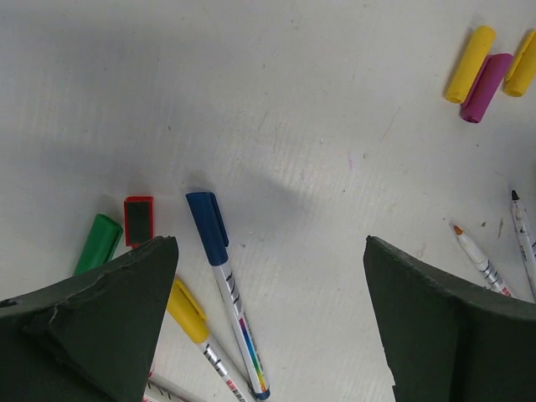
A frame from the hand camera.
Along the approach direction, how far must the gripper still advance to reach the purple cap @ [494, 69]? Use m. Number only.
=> 0.105
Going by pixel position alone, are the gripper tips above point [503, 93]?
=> no
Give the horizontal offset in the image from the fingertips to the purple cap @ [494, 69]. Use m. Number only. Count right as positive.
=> 0.133
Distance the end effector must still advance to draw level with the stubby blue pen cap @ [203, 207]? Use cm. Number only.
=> 2.4
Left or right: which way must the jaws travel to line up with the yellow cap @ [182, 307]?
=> left
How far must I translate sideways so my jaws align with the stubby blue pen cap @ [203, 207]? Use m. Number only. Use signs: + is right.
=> -0.033
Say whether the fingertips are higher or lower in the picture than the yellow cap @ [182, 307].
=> higher
